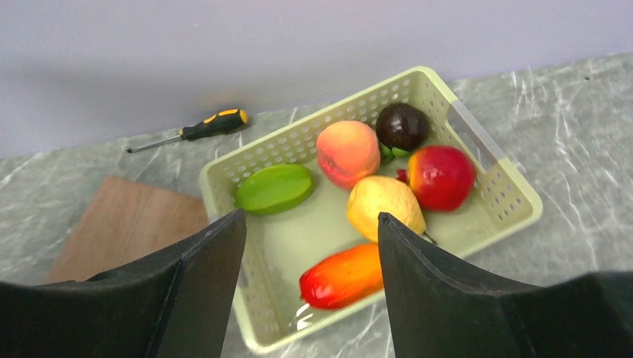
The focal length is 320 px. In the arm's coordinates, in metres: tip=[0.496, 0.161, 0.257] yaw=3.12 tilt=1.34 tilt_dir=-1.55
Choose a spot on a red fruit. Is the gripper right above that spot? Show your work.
Red fruit: pixel (441, 177)
Where the gripper would land: (354, 282)
Error right in the image ≈ 0.096 m
Error up in the image ≈ 0.101 m
Image right, in the arm's axes = (cos(yaw), sin(yaw)) = (cos(3.12), sin(3.12)) = (-1.000, 0.022)
Image up, in the arm's axes = (-sin(yaw), cos(yaw)) = (-0.022, -1.000)
Move = error right × image right + error up × image up = 0.096 × (-1.000, 0.022) + 0.101 × (-0.022, -1.000) = (-0.098, -0.099) m
New position = tip + move = (0.496, 0.161) + (-0.098, -0.099) = (0.398, 0.062) m
Length of the move = √((-0.098)² + (-0.099)²) = 0.139 m
Lined up (within 0.02 m)? 0.139 ≥ 0.02, so no
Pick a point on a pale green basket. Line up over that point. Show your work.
Pale green basket: pixel (361, 96)
Where the gripper would land: (354, 282)
Error right in the image ≈ 0.020 m
Error up in the image ≈ 0.204 m
Image right, in the arm's axes = (cos(yaw), sin(yaw)) = (cos(3.12), sin(3.12)) = (-1.000, 0.022)
Image up, in the arm's axes = (-sin(yaw), cos(yaw)) = (-0.022, -1.000)
Move = error right × image right + error up × image up = 0.020 × (-1.000, 0.022) + 0.204 × (-0.022, -1.000) = (-0.024, -0.204) m
New position = tip + move = (0.496, 0.161) + (-0.024, -0.204) = (0.472, -0.043) m
Length of the move = √((-0.024)² + (-0.204)²) = 0.205 m
Lined up before the move (within 0.02 m)? 0.205 ≥ 0.02, so no
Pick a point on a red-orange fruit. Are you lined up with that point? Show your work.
Red-orange fruit: pixel (344, 277)
Where the gripper would land: (354, 282)
Error right in the image ≈ -0.009 m
Error up in the image ≈ 0.005 m
Image right, in the arm's axes = (cos(yaw), sin(yaw)) = (cos(3.12), sin(3.12)) = (-1.000, 0.022)
Image up, in the arm's axes = (-sin(yaw), cos(yaw)) = (-0.022, -1.000)
Move = error right × image right + error up × image up = -0.009 × (-1.000, 0.022) + 0.005 × (-0.022, -1.000) = (0.009, -0.005) m
New position = tip + move = (0.496, 0.161) + (0.009, -0.005) = (0.505, 0.156) m
Length of the move = √(0.009² + (-0.005)²) = 0.010 m
Lined up (within 0.02 m)? 0.010 < 0.02, so yes
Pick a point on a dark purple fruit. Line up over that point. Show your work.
Dark purple fruit: pixel (401, 124)
Where the gripper would land: (354, 282)
Error right in the image ≈ 0.063 m
Error up in the image ≈ 0.174 m
Image right, in the arm's axes = (cos(yaw), sin(yaw)) = (cos(3.12), sin(3.12)) = (-1.000, 0.022)
Image up, in the arm's axes = (-sin(yaw), cos(yaw)) = (-0.022, -1.000)
Move = error right × image right + error up × image up = 0.063 × (-1.000, 0.022) + 0.174 × (-0.022, -1.000) = (-0.067, -0.173) m
New position = tip + move = (0.496, 0.161) + (-0.067, -0.173) = (0.429, -0.012) m
Length of the move = √((-0.067)² + (-0.173)²) = 0.186 m
Lined up before the move (within 0.02 m)? 0.186 ≥ 0.02, so no
